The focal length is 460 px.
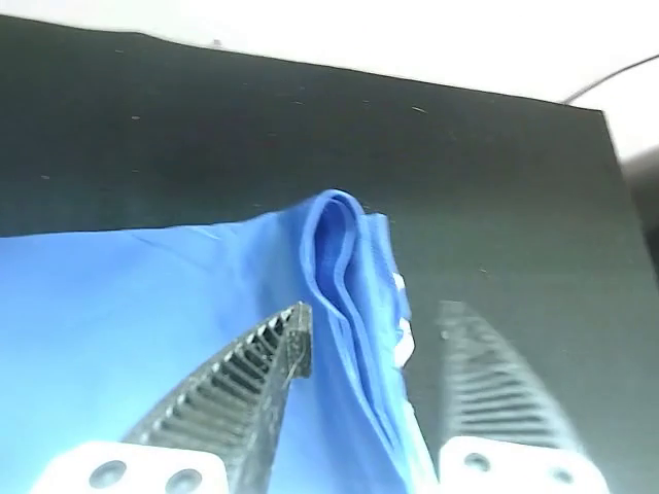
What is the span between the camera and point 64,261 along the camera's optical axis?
24.1 centimetres

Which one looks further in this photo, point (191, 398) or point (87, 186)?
point (87, 186)

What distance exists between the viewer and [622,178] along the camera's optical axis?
1.357 feet

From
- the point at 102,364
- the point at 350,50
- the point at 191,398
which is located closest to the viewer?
the point at 191,398

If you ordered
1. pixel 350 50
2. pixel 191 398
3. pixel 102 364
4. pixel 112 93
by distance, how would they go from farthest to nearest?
pixel 350 50, pixel 112 93, pixel 102 364, pixel 191 398

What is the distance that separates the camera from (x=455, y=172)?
355mm

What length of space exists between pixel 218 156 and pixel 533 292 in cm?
24.2

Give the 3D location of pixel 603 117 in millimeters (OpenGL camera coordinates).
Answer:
(248, 121, -436)

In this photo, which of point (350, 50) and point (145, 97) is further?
point (350, 50)

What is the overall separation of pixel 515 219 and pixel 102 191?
28.7cm

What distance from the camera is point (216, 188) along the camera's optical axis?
11.43 inches

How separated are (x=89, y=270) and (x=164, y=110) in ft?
0.376

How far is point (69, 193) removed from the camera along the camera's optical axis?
0.262 m

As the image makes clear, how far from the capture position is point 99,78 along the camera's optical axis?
0.950 feet

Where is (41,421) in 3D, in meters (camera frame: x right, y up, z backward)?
(-0.138, -0.081, -0.216)

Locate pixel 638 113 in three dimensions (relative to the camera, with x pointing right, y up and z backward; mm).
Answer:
(282, 126, -437)

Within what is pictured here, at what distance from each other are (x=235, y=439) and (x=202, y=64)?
29.1 centimetres

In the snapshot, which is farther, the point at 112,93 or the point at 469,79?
the point at 469,79

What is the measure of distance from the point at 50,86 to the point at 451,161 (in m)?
0.273

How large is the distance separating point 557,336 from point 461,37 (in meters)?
0.239

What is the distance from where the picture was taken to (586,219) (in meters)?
0.382

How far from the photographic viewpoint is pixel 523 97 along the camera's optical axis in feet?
1.342

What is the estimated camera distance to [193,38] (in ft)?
1.098
